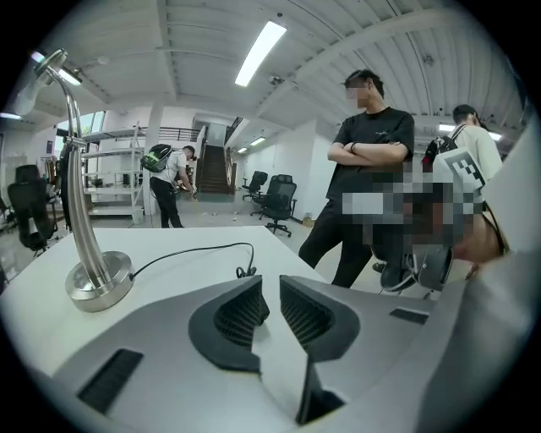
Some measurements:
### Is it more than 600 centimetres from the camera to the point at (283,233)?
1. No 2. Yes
1.

